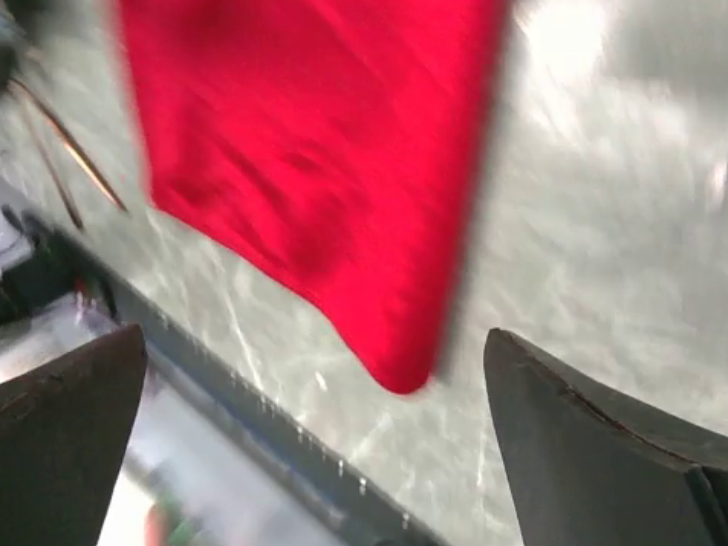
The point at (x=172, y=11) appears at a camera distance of 28.5 cm.
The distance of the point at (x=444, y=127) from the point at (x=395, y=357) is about 10.9 cm.
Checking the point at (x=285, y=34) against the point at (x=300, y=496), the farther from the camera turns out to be the point at (x=300, y=496).
